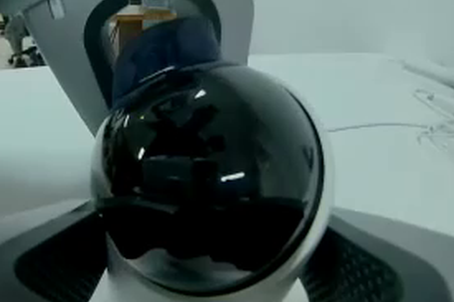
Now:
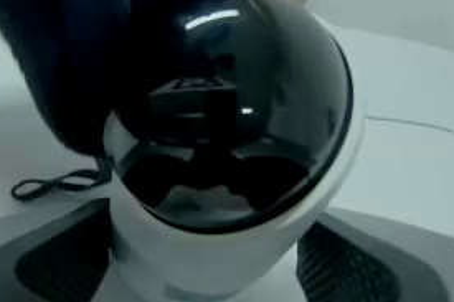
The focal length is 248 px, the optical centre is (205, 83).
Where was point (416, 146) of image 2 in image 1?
[366, 147]
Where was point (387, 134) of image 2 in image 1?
[342, 142]
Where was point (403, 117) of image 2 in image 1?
[347, 125]
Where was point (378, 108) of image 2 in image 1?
[329, 120]
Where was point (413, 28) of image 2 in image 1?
[332, 40]
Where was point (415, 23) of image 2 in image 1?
[333, 36]
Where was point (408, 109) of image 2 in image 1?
[349, 117]
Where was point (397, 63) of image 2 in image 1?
[327, 77]
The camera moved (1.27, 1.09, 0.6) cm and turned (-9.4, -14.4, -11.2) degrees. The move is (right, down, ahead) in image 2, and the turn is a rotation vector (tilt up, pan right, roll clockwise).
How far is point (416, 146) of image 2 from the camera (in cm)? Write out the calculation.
Same point in image 1: (366, 147)
Lens distortion: too large to triangulate
Estimated depth ≈ 18.9 cm
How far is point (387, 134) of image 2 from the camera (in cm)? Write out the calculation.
Same point in image 1: (342, 142)
Lens distortion: too large to triangulate
Estimated depth ≈ 19.9 cm
